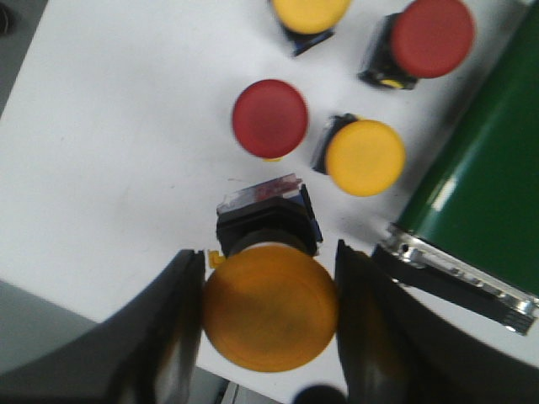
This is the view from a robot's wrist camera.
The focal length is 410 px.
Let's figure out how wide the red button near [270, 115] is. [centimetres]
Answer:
Somewhere near 3.7 centimetres.
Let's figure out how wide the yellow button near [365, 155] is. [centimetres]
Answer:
Somewhere near 3.8 centimetres.
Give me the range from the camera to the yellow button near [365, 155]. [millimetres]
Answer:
204 millimetres from the camera.
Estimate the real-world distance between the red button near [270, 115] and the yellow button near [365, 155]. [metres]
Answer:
Just about 0.051 metres.
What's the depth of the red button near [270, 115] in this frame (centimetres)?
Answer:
Around 20.0 centimetres.
